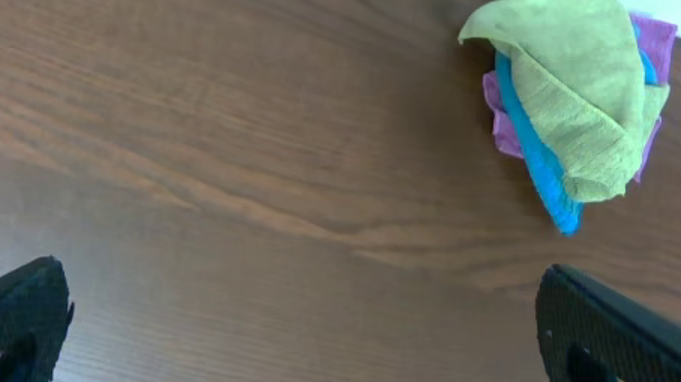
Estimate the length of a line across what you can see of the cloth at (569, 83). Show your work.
Real size ≈ 12.4 cm
Edges: (527, 114), (633, 39)
Size in the image = √((633 - 527)² + (114 - 39)²) = 130 px
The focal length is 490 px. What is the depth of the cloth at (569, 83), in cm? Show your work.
Distance = focal length · real size / size in the image = 490 · 12.4 / 130 = 46.7 cm
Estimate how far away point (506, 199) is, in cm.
48.0
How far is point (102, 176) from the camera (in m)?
0.405
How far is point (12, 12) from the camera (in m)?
0.422
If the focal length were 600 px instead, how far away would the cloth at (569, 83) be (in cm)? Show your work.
Distance = focal length · real size / size in the image = 600 · 12.4 / 130 = 57.2 cm
